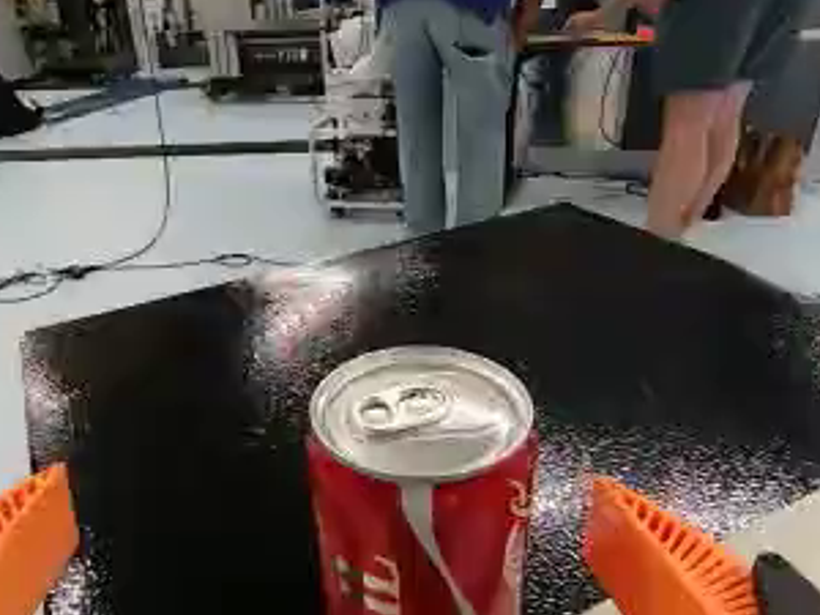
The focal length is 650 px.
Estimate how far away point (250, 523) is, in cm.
27.4
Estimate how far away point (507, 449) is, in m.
0.145
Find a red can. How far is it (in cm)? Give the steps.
Position in the image: (422, 430)
Edges: (321, 546), (523, 546)
Size in pixels = 523 - 321 = 202 px
Actual size ~ 4.9 cm
Distance from the camera = focal length * actual size / size in pixels = 650 * 4.9 / 202 = 15.8 cm
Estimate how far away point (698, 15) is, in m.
1.831
